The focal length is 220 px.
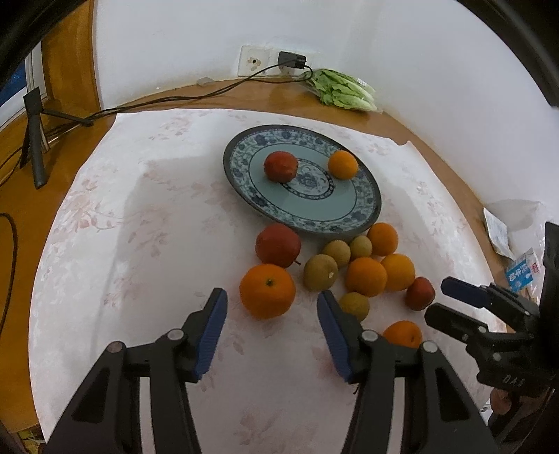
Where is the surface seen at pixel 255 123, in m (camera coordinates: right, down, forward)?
(-0.022, -0.169, 0.283)

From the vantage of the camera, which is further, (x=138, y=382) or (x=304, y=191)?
(x=304, y=191)

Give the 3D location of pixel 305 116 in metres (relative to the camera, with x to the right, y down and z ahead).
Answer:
(0.064, -0.228, 0.351)

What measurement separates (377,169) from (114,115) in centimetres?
46.0

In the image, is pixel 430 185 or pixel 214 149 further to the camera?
pixel 430 185

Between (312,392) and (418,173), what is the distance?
1.292 ft

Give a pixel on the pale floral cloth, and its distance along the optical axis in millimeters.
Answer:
(146, 217), 162 millimeters

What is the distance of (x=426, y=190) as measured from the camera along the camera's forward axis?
0.960 feet

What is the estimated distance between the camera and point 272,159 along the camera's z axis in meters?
0.193

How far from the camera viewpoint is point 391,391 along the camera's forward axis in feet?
0.151

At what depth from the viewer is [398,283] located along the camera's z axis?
0.157 metres

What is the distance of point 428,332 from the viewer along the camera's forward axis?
157 millimetres

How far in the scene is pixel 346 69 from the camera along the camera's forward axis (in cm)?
55.2

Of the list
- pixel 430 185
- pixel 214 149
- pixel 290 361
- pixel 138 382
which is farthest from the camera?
pixel 430 185

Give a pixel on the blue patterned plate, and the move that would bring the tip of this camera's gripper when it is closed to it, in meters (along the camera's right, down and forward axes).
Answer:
(363,217), offset (0.093, -0.057, 0.072)

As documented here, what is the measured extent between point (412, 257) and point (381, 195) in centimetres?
9.1

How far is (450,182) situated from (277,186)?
50.0cm

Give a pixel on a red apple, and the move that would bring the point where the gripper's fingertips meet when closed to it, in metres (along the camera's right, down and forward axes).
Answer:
(280, 167), offset (0.009, -0.101, 0.061)

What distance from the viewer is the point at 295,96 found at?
0.408 metres

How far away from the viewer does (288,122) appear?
1.004ft

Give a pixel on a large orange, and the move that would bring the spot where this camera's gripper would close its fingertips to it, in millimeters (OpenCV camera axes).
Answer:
(267, 290), offset (-2, -4, -7)
